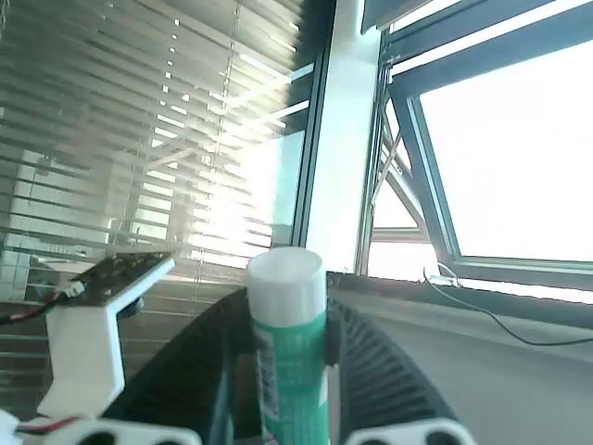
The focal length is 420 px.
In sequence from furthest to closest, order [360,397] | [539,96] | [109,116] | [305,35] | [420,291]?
[305,35], [539,96], [109,116], [420,291], [360,397]

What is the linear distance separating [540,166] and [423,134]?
281 mm

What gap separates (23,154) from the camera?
1.909 feet

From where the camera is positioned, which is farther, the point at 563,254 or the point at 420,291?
the point at 563,254

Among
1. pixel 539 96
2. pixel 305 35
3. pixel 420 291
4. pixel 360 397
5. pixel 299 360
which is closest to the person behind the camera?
pixel 360 397

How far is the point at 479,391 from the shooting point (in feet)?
1.582

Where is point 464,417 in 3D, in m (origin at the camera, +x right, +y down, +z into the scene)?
(0.186, 0.229, 0.494)

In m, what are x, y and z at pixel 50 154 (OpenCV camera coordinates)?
(-0.367, -0.098, 0.601)

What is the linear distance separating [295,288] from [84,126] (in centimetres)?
64.3

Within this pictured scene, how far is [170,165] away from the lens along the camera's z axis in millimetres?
707

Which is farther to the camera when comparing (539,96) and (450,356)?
(539,96)

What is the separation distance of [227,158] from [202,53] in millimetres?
195

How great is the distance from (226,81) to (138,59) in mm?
159

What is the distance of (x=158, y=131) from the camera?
700 millimetres

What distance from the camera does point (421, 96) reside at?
3.259 ft

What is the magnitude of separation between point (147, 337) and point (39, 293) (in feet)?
0.542

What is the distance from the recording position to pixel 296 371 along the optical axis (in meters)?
0.116

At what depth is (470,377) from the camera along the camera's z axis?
19.37 inches

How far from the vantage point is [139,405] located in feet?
0.266

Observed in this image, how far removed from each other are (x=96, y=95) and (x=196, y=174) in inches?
7.57

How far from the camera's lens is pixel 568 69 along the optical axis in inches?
27.79

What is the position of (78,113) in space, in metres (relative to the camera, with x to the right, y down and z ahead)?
(-0.341, -0.164, 0.628)

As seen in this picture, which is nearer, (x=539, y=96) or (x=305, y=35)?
(x=539, y=96)
